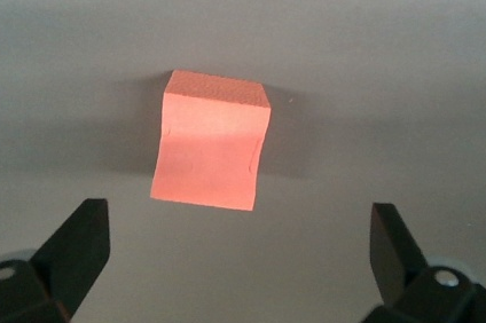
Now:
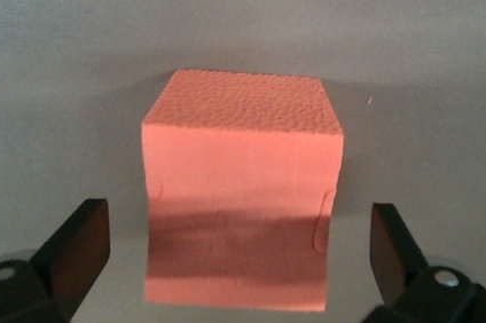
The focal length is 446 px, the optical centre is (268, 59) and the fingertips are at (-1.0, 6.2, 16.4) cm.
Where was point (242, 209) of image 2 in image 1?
[212, 144]
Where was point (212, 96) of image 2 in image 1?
[199, 85]
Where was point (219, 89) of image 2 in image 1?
[202, 82]
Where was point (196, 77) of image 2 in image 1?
[187, 74]
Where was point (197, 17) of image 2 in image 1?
[190, 39]
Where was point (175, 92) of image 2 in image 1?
[177, 80]
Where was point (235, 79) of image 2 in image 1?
[211, 78]
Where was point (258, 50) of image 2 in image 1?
[226, 63]
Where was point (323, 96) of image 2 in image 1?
[262, 92]
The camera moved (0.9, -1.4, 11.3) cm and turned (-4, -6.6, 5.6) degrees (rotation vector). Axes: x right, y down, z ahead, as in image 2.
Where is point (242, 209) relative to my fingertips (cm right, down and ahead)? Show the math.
In image 1: (212, 144)
Lens distortion: small
With the camera's turn undone = (212, 144) rotated by (4, 6.6, -5.6) degrees = (271, 114)
Disparity in y = 114 - 209 = -95 px
Pixels from centre = 114 - 59 = 55 px
Depth = (focal length * move down - pixels from centre * move ahead) / disparity = (446 * (-1.4) - 55 * 11.3) / (-95) = (-624.4 - 621.5) / (-95) = -1245.9 / (-95) = 13.1 cm
Right of the camera = (x - centre x) * depth / focal length = (242 - 268) * 13.1 / 446 = -0.8 cm
Down from the camera = (y - centre y) * depth / focal length = (209 - 59) * 13.1 / 446 = 4.4 cm
Offset = (right, down, depth) - fingertips = (-0.8, 4.4, 13.1) - (-1.0, 6.2, 16.4) = (0.2, -1.8, -3.3) cm
Between the fingers? no
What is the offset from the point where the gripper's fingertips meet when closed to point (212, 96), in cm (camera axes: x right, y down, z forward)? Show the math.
In image 1: (199, 85)
Lens distortion: small
With the camera's turn undone = (199, 85) rotated by (4, 6.6, -5.6) degrees = (252, 58)
Disparity in x = 252 - 212 = 40 px
Pixels from centre = 252 - 268 = -16 px
Depth = (focal length * move right - pixels from centre * move ahead) / disparity = (446 * 0.9 - (-16) * 11.3) / 40 = (401.4 - (-180.8)) / 40 = 582.2 / 40 = 14.6 cm
Right of the camera = (x - centre x) * depth / focal length = (212 - 268) * 14.6 / 446 = -1.8 cm
Down from the camera = (y - centre y) * depth / focal length = (96 - 59) * 14.6 / 446 = 1.2 cm
Offset = (right, down, depth) - fingertips = (-1.8, 1.2, 14.6) - (-1.0, 6.2, 16.4) = (-0.8, -5.0, -1.8) cm
Between the fingers? no
